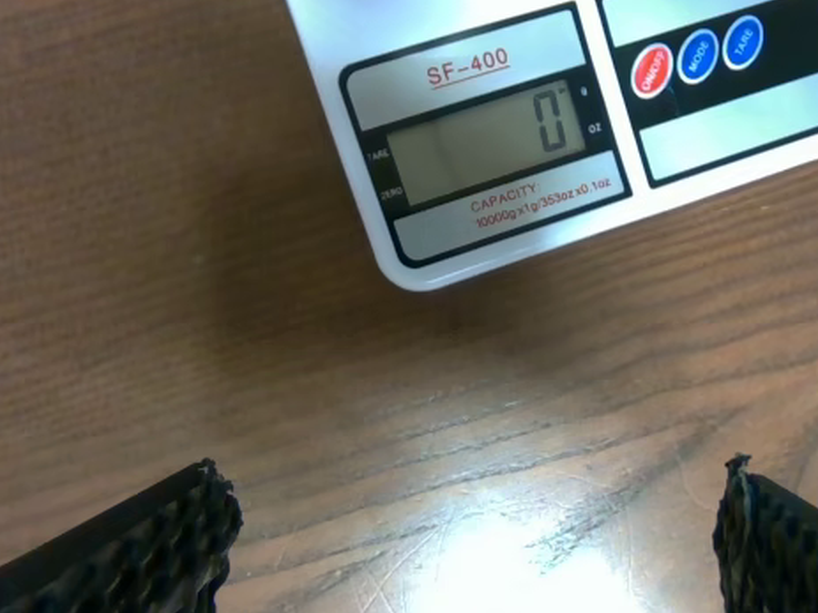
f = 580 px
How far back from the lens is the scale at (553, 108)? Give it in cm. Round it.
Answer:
Roughly 16 centimeters.
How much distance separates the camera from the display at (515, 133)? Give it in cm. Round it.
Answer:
The depth is 16 centimeters.
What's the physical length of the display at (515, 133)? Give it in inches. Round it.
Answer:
It's about 2 inches long.
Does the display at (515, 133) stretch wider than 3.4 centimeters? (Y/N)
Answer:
N
